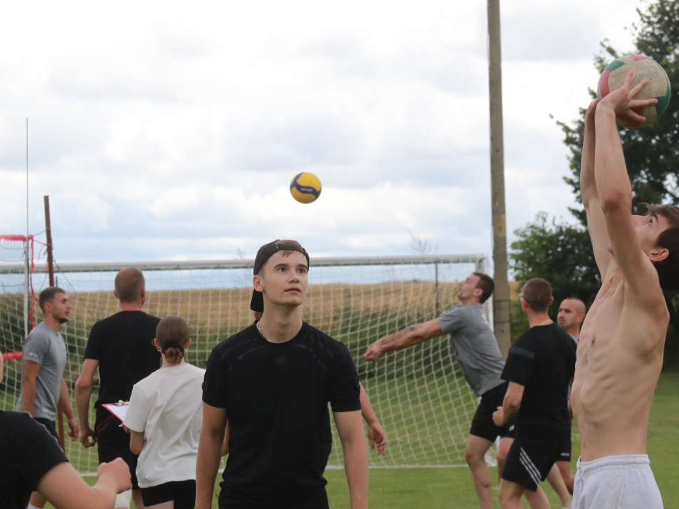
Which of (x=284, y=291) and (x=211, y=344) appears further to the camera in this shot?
(x=211, y=344)

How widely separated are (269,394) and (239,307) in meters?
12.5

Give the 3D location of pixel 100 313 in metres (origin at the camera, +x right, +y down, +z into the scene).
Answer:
(-3.63, 0.90, 17.39)

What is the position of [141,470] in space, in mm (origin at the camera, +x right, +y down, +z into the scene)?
(-1180, 1291, 6808)

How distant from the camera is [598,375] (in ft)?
12.4

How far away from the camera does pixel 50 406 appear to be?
10.0m

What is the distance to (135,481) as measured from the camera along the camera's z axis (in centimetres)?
753

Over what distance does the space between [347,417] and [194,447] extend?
2292mm

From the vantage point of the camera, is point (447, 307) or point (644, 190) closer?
point (447, 307)

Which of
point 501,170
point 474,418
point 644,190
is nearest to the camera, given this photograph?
point 474,418

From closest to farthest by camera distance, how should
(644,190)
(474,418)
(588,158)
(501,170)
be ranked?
(588,158) → (474,418) → (501,170) → (644,190)

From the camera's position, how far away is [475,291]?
9991 millimetres

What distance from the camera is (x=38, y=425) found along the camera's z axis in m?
3.17

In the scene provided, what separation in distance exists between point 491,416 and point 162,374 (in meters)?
3.90

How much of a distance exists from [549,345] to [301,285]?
167 inches

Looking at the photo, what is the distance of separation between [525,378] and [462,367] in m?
1.67

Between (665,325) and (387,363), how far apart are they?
46.1 feet

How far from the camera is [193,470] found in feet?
22.5

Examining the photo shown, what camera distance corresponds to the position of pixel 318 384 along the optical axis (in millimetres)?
4726

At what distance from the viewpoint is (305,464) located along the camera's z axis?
15.3 feet

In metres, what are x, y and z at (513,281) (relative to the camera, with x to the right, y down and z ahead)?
(6.15, 0.97, 40.36)

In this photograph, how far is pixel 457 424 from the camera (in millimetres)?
17645

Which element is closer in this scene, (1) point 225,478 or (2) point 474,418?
(1) point 225,478
